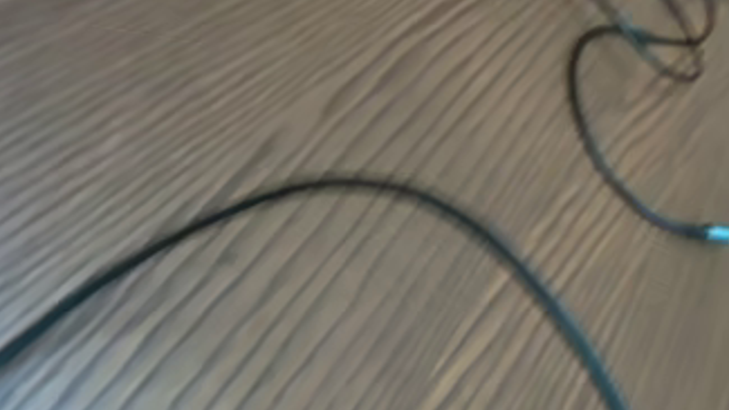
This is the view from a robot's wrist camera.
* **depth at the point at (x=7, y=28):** 29.2cm.
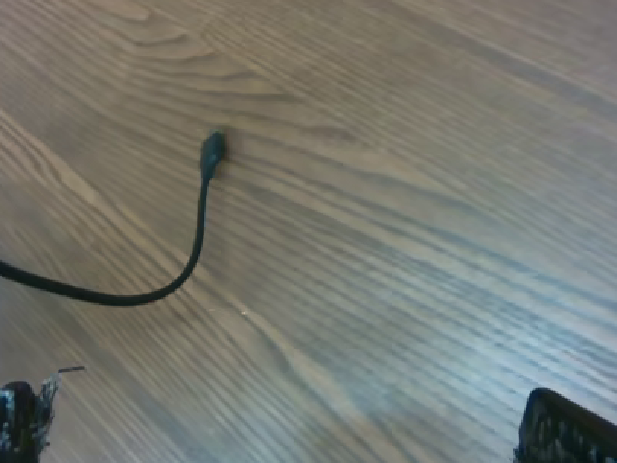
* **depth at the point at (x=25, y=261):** 31.4cm.
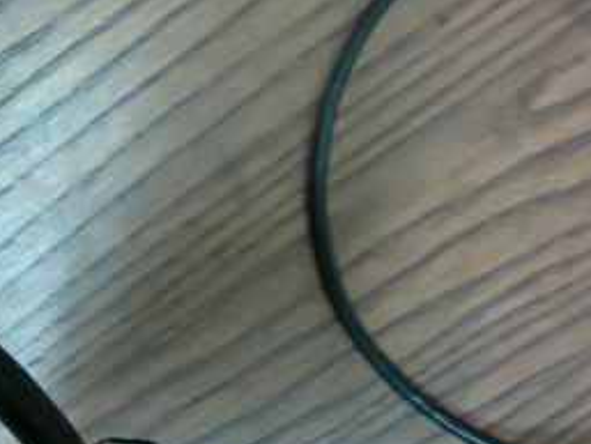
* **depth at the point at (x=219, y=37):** 20.2cm.
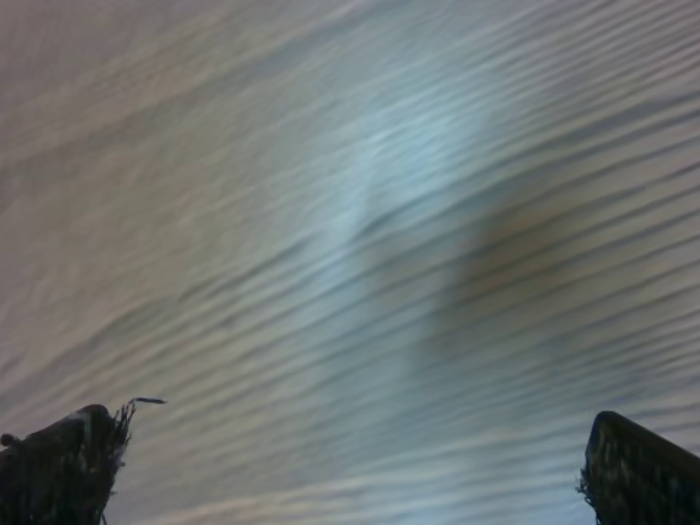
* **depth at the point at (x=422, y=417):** 23.4cm.
